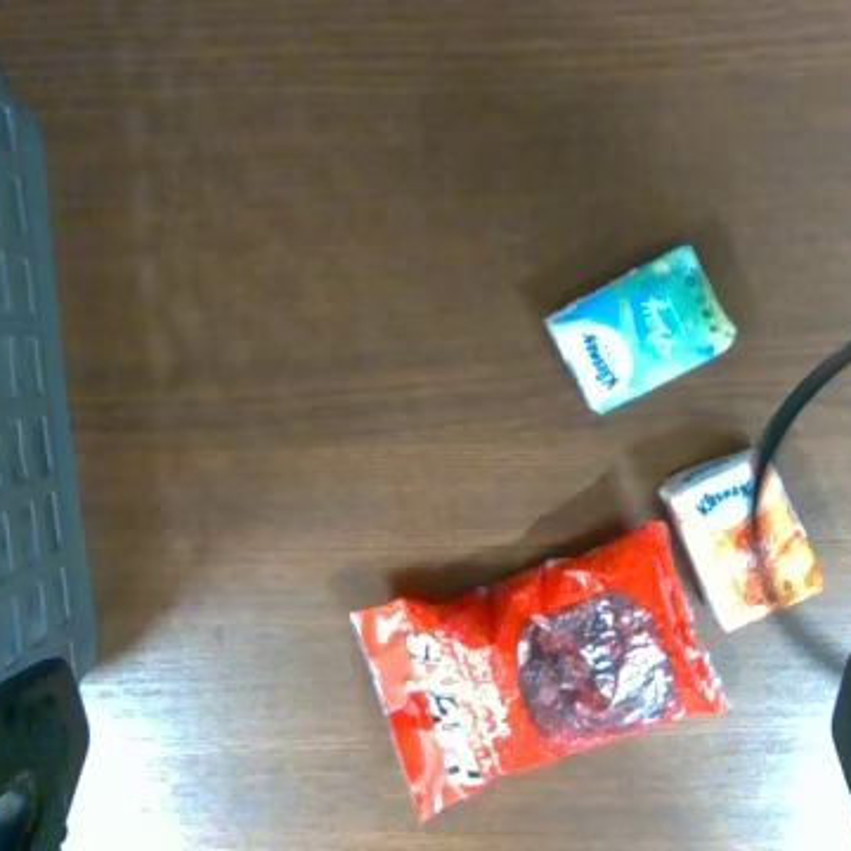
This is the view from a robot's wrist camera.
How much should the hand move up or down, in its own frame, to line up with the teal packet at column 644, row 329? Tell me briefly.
It's 4.5 cm down in the gripper's frame.
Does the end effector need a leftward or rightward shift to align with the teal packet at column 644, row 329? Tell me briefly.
Right, as far as I can tell.
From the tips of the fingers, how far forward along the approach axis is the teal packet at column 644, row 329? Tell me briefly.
I'd say 27.1 cm.
